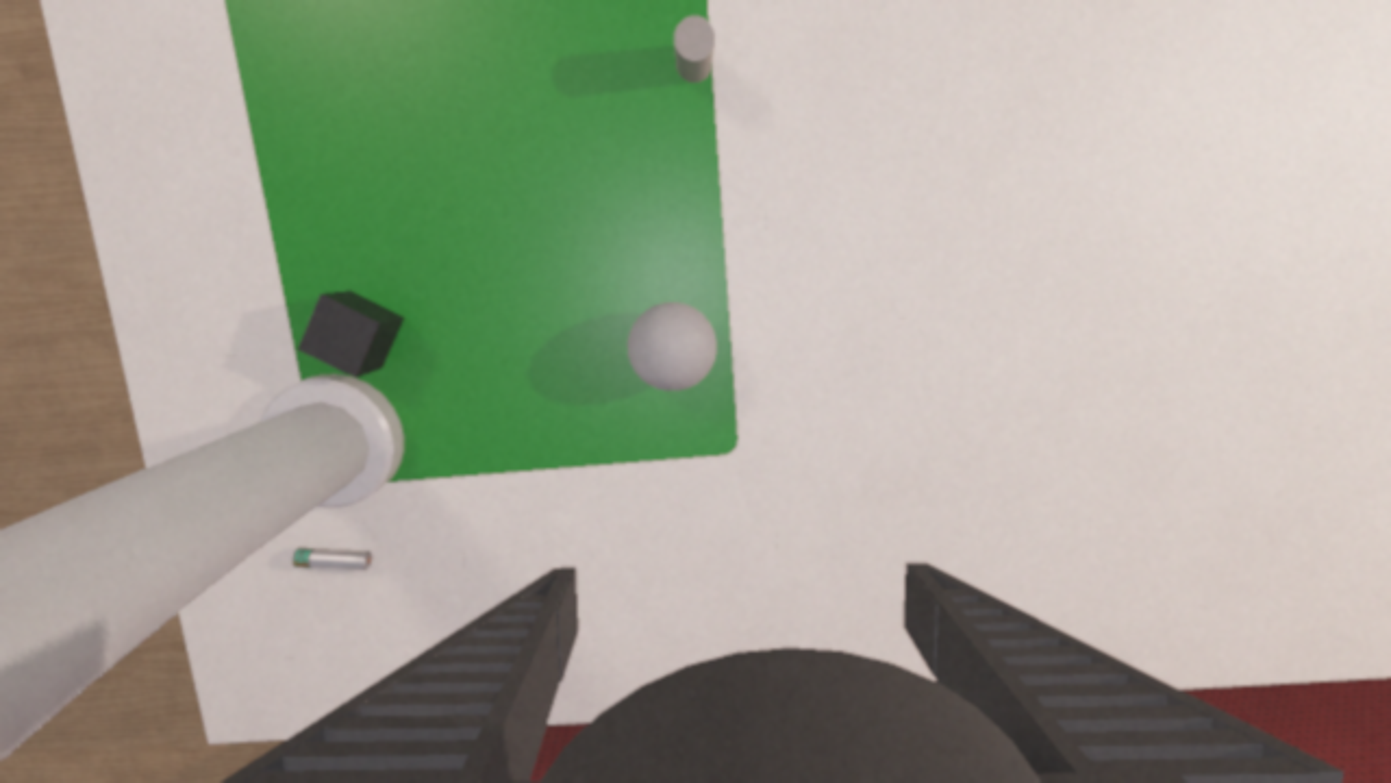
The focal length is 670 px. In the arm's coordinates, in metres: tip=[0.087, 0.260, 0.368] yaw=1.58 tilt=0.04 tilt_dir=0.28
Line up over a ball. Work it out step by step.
Ball: pixel (672, 346)
Spot straight below the gripper: (704, 369)
Error right in the picture: about -0.020 m
Error up in the picture: about 0.023 m
Picture right, in the arm's axes = (cos(yaw), sin(yaw)) = (cos(1.58), sin(1.58)) = (-0.009, 1.000)
Picture up, in the arm's axes = (-sin(yaw), cos(yaw)) = (-1.000, -0.009)
Move = error right * picture right + error up * picture up = -0.020 * (-0.009, 1.000) + 0.023 * (-1.000, -0.009) = (-0.023, -0.020) m
New position = tip + move = (0.087, 0.260) + (-0.023, -0.020) = (0.064, 0.240) m
Distance to move = sqrt((-0.023)^2 + (-0.020)^2) = 0.030 m
Lined up already (within 0.02 m)? 0.030 >= 0.02, so no
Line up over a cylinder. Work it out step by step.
Cylinder: pixel (694, 48)
Spot straight below the gripper: (704, 369)
Error right in the picture: about -0.004 m
Error up in the picture: about 0.190 m
Picture right, in the arm's axes = (cos(yaw), sin(yaw)) = (cos(1.58), sin(1.58)) = (-0.009, 1.000)
Picture up, in the arm's axes = (-sin(yaw), cos(yaw)) = (-1.000, -0.009)
Move = error right * picture right + error up * picture up = -0.004 * (-0.009, 1.000) + 0.190 * (-1.000, -0.009) = (-0.190, -0.006) m
New position = tip + move = (0.087, 0.260) + (-0.190, -0.006) = (-0.103, 0.254) m
Distance to move = sqrt((-0.190)^2 + (-0.006)^2) = 0.190 m
Lined up already (within 0.02 m)? 0.190 >= 0.02, so no
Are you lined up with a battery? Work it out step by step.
Battery: pixel (331, 560)
Spot straight below the gripper: (704, 369)
Error right in the picture: about -0.264 m
Error up in the picture: about -0.129 m
Picture right, in the arm's axes = (cos(yaw), sin(yaw)) = (cos(1.58), sin(1.58)) = (-0.009, 1.000)
Picture up, in the arm's axes = (-sin(yaw), cos(yaw)) = (-1.000, -0.009)
Move = error right * picture right + error up * picture up = -0.264 * (-0.009, 1.000) + (-0.129) * (-1.000, -0.009) = (0.131, -0.263) m
New position = tip + move = (0.087, 0.260) + (0.131, -0.263) = (0.218, -0.003) m
Distance to move = sqrt(0.131^2 + (-0.263)^2) = 0.294 m
Lined up (within 0.02 m)? 0.294 >= 0.02, so no
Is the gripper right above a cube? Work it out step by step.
Cube: pixel (351, 333)
Spot straight below the gripper: (704, 369)
Error right in the picture: about -0.219 m
Error up in the picture: about 0.033 m
Picture right, in the arm's axes = (cos(yaw), sin(yaw)) = (cos(1.58), sin(1.58)) = (-0.009, 1.000)
Picture up, in the arm's axes = (-sin(yaw), cos(yaw)) = (-1.000, -0.009)
Move = error right * picture right + error up * picture up = -0.219 * (-0.009, 1.000) + 0.033 * (-1.000, -0.009) = (-0.031, -0.219) m
New position = tip + move = (0.087, 0.260) + (-0.031, -0.219) = (0.056, 0.041) m
Distance to move = sqrt((-0.031)^2 + (-0.219)^2) = 0.221 m
Lined up (within 0.02 m)? 0.221 >= 0.02, so no
